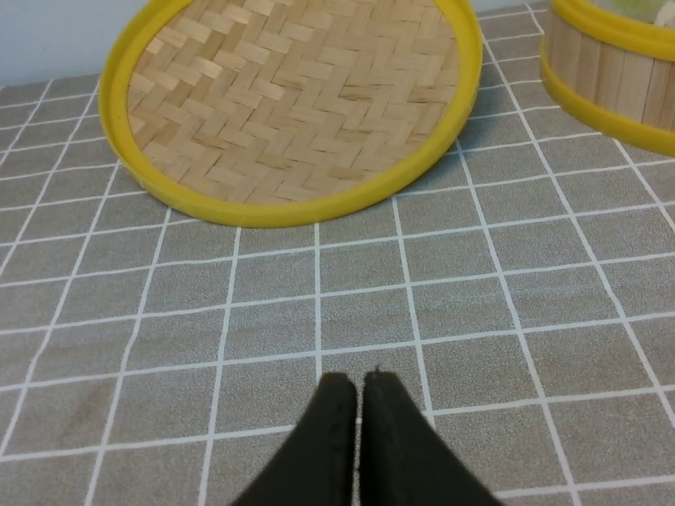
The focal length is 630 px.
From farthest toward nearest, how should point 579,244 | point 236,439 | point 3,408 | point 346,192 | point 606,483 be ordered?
1. point 346,192
2. point 579,244
3. point 3,408
4. point 236,439
5. point 606,483

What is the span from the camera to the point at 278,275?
350 millimetres

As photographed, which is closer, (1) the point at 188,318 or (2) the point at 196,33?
(1) the point at 188,318

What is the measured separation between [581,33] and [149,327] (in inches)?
12.27

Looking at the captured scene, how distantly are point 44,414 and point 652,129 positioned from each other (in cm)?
36.8

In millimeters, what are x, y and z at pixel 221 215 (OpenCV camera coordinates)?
(-70, -23, 386)

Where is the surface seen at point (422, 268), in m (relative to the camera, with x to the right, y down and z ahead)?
(0.046, 0.008, 0.338)

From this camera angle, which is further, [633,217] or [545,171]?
[545,171]

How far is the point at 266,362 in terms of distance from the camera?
30.3 centimetres

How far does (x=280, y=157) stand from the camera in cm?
42.3

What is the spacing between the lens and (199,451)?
0.271m

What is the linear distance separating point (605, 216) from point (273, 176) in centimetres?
20.0

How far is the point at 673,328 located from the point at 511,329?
71 mm

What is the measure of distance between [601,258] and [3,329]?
319 millimetres

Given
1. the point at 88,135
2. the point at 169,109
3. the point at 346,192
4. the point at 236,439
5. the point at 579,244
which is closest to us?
the point at 236,439

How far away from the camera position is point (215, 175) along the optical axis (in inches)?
16.37

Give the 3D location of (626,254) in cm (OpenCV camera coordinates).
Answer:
(14.8, 0.1, 32.6)

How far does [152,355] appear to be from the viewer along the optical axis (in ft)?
1.040

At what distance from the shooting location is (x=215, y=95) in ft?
1.522

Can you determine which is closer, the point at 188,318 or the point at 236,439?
the point at 236,439

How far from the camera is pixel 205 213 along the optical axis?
39.0 cm

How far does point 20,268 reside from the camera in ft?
1.267

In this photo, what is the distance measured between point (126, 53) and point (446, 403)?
0.352 m
